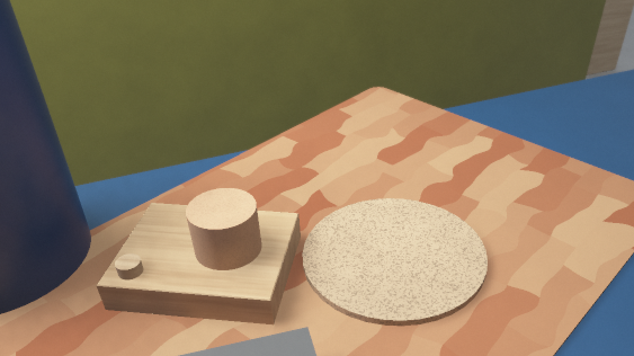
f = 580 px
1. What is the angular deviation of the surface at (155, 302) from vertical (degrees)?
0 degrees
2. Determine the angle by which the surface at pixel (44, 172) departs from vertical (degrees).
1 degree
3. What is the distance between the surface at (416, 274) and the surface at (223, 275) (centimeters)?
10.1 cm
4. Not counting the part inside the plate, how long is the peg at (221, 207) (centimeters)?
2.7 cm
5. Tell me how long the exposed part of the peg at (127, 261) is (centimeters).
0.7 cm
